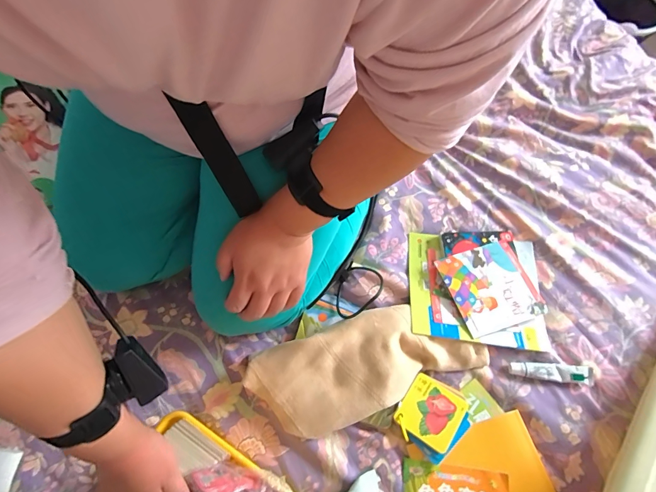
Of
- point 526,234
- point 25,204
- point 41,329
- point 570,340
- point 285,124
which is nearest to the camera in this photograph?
point 25,204

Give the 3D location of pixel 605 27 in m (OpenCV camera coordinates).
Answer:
(0.617, -0.486, 0.796)

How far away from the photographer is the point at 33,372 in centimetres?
28.2

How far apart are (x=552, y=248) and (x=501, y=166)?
17.8 cm

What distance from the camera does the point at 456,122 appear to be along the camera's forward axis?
0.862ft

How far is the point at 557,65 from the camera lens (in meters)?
0.77

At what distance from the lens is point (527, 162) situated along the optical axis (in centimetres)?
68.1

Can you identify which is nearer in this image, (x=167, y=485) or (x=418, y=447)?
(x=167, y=485)

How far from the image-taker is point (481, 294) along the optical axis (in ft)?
1.87

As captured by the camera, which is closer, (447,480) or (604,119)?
(447,480)

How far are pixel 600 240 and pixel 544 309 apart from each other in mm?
176

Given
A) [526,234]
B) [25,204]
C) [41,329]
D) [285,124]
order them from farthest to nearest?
[526,234] > [285,124] > [41,329] > [25,204]

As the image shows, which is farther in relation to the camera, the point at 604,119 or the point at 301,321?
the point at 604,119

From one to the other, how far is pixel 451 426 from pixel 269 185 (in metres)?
0.41

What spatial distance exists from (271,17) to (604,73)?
33.64 inches

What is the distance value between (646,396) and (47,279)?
0.71 metres

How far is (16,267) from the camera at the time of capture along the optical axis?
23.4cm

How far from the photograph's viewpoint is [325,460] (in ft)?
1.63

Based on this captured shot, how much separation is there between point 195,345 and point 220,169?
1.081 feet

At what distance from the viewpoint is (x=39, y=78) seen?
0.23 m

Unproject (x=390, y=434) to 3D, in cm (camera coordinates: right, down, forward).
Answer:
(9.0, 27.2, 51.6)

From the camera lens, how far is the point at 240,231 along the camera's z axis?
417 millimetres

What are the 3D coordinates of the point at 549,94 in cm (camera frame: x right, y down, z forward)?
(46.4, -31.9, 75.0)
